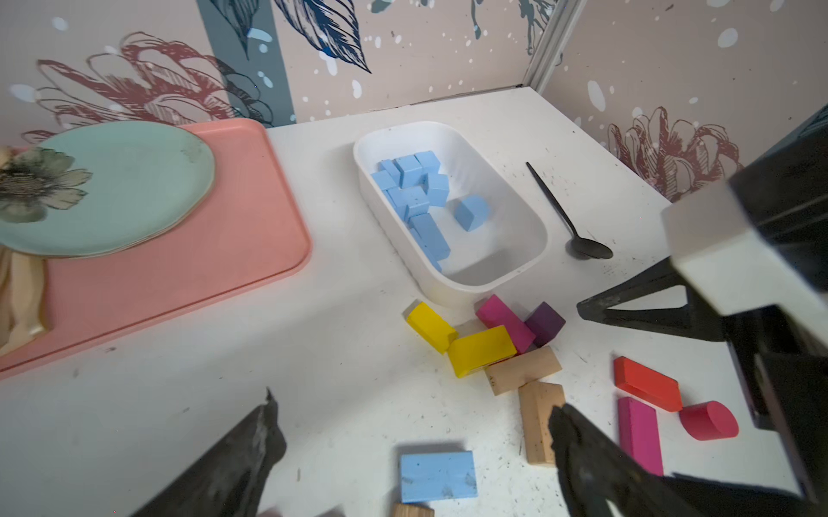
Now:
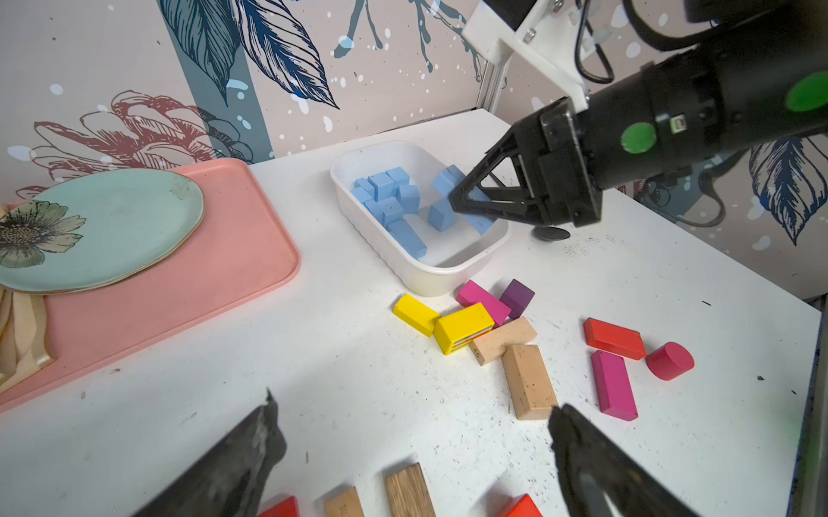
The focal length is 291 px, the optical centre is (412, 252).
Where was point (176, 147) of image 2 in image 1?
[190, 101]
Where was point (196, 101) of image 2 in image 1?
[214, 50]
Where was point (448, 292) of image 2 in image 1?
[468, 305]
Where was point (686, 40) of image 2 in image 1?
moved
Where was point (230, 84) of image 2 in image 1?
[252, 34]
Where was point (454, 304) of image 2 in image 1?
[474, 319]
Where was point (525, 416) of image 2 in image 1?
[538, 464]
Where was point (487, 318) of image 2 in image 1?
[508, 344]
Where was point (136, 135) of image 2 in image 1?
[148, 83]
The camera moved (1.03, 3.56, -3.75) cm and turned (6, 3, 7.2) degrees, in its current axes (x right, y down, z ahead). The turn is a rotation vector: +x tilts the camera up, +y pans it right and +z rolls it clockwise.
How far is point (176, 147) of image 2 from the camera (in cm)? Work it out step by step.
Match in image 1: (190, 101)
Lens distortion: small, but non-square pixels can throw off triangulation
Depth ≈ 43.4 cm
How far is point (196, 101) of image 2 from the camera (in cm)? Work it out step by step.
Match in image 1: (214, 50)
Lens distortion: small, but non-square pixels can throw off triangulation
Depth ≈ 42.1 cm
